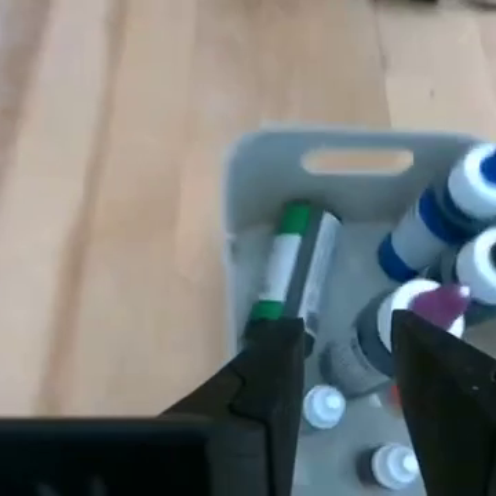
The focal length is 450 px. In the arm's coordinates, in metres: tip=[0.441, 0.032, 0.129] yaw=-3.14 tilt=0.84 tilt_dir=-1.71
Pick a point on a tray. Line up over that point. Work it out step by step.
Tray: pixel (343, 138)
Where the gripper would land: (284, 405)
Error right in the picture ≈ 0.014 m
Error up in the picture ≈ 0.103 m
Picture right, in the arm's axes = (cos(yaw), sin(yaw)) = (cos(-3.14), sin(-3.14)) = (-1.000, -0.002)
Picture up, in the arm's axes = (-sin(yaw), cos(yaw)) = (0.002, -1.000)
Move = error right × picture right + error up × picture up = 0.014 × (-1.000, -0.002) + 0.103 × (0.002, -1.000) = (-0.014, -0.103) m
Target = tip + move = (0.441, 0.032) + (-0.014, -0.103) = (0.427, -0.071) m
Length of the move = √((-0.014)² + (-0.103)²) = 0.104 m
Lined up before moving (within 0.02 m)? 0.104 ≥ 0.02, so no
